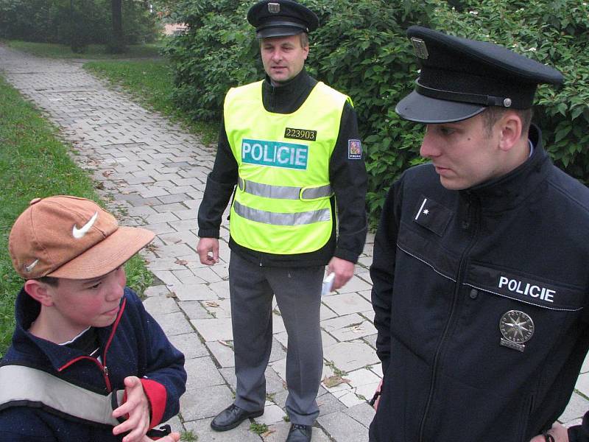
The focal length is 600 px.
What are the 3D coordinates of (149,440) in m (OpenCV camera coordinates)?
(-0.46, 0.70, 1.92)

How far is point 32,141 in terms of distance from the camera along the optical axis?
952cm

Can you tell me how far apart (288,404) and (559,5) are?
4641mm

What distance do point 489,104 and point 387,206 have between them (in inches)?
23.9

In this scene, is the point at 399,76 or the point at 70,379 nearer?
the point at 70,379

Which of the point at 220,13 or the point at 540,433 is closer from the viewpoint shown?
the point at 540,433

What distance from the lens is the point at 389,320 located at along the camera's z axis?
2127mm

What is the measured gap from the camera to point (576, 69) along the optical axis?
5.05m

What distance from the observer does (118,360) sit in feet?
6.30

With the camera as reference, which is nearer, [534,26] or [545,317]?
[545,317]

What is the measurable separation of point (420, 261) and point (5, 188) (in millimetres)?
6386

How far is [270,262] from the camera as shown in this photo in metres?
2.90

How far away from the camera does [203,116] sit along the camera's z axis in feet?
38.3

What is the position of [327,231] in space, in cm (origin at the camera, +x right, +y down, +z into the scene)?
(16, 5, 293)

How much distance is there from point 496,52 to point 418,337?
2.82 feet

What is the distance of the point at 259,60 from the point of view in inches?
317

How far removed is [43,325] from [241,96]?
1547 mm

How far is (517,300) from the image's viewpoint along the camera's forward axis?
1656 mm

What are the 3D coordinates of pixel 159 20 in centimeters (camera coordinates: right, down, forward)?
(-460, -684, 2056)

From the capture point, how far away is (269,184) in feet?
9.43

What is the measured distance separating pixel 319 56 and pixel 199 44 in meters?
5.28

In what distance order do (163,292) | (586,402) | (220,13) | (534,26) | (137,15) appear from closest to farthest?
(586,402) < (163,292) < (534,26) < (220,13) < (137,15)

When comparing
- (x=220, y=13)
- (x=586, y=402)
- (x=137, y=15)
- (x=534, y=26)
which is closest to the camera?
(x=586, y=402)
